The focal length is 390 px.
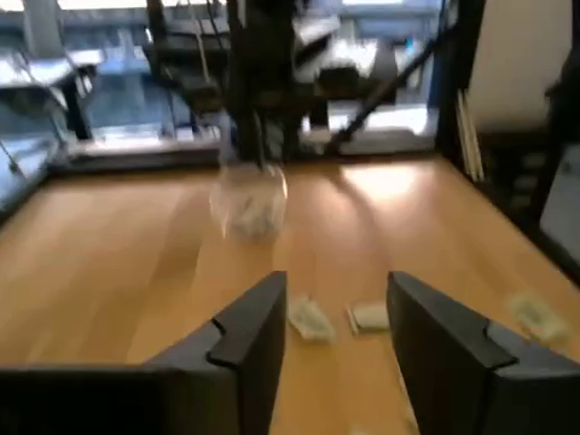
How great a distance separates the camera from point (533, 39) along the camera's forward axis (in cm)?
64.4

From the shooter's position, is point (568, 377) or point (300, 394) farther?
point (300, 394)

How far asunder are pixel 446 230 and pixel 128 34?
2264mm

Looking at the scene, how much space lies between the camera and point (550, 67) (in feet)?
2.209

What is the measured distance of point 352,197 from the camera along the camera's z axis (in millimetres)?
547

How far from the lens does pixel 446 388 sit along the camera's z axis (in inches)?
2.89

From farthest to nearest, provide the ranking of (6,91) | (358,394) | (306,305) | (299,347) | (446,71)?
(6,91), (446,71), (306,305), (299,347), (358,394)

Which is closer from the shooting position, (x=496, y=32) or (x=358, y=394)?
(x=358, y=394)

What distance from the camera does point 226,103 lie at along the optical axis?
42.6 centimetres

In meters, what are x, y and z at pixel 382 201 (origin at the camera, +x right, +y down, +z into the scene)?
(0.128, -0.022, 0.536)

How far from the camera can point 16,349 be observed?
0.365 meters

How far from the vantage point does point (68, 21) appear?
2.104 m

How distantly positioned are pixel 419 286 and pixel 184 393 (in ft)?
0.230

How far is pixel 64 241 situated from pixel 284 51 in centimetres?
36.1

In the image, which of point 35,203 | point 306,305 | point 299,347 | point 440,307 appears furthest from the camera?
point 35,203

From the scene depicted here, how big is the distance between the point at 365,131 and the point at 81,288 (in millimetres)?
521

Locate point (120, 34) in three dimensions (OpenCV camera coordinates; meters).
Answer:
(-0.932, -1.008, 2.176)

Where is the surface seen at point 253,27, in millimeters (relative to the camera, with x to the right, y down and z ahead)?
(-35, -182, 376)

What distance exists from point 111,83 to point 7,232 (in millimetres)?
2051

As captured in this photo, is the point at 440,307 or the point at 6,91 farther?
the point at 6,91

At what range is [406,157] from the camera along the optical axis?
2.103 ft

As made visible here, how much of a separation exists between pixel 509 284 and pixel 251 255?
27.8 cm

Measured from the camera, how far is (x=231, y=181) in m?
0.513
